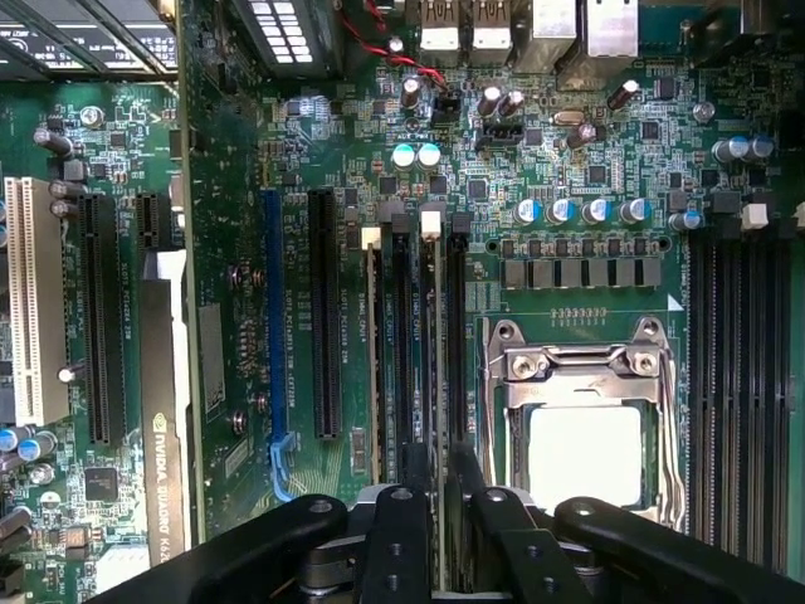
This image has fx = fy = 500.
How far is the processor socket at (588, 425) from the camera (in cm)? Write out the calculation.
Real size: about 6.7 cm
Edge pixels: (505, 427), (676, 423)
Size in pixels = sqrt((676 - 505)^2 + (427 - 423)^2) = 171 px
Depth = focal length * real size / size in pixels = 500 * 6.7 / 171 = 19.6 cm
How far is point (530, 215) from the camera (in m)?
0.180
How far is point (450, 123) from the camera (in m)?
0.184
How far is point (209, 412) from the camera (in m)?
0.121
